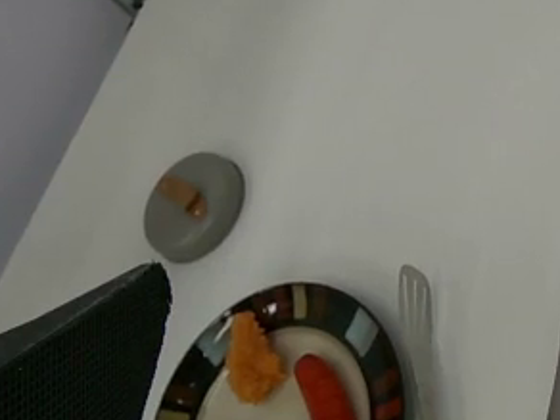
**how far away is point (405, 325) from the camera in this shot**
It's roughly 21.3in from the lens.

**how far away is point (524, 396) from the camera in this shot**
It's roughly 18.3in from the lens.

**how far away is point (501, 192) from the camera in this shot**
It's roughly 21.2in from the lens.

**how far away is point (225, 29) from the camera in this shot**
It's roughly 33.8in from the lens.

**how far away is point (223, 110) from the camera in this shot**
It's roughly 31.2in from the lens.

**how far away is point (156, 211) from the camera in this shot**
It's roughly 29.4in from the lens.

